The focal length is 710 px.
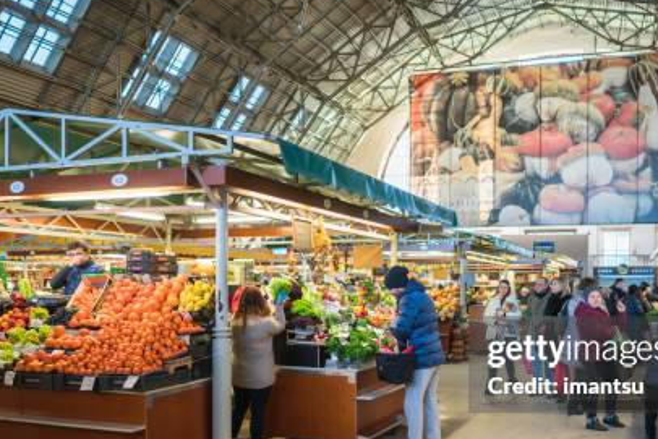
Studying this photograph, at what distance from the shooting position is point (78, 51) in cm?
1814

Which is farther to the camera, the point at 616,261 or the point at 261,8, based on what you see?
the point at 616,261

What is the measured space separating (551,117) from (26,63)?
57.7 ft

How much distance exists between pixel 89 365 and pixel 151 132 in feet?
6.17

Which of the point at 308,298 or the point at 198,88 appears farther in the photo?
the point at 198,88

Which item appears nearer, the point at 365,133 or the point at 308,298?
the point at 308,298

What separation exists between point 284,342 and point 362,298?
3.04 m

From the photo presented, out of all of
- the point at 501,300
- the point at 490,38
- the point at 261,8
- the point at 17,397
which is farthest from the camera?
the point at 490,38

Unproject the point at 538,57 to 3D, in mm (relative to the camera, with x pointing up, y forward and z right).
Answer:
(6829, 29582, 8862)

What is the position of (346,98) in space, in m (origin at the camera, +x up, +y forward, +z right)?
(5.09, 29.95, 0.74)

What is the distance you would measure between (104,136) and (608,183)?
22340 mm

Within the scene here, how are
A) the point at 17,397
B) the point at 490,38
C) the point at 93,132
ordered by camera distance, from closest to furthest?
the point at 17,397 → the point at 93,132 → the point at 490,38

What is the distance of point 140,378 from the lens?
4.96 meters

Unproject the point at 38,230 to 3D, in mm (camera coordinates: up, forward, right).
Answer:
(-153, 9179, -3648)

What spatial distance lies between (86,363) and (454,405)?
4714 millimetres

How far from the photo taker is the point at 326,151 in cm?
3130

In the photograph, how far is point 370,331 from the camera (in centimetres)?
673

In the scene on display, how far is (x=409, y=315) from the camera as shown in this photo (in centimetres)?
594

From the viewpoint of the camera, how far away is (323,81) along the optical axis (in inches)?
1054

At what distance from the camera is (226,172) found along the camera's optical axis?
5.44 m

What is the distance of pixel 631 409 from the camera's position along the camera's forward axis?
807 centimetres

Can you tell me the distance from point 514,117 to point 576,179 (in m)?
3.28

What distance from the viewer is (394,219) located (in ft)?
30.4
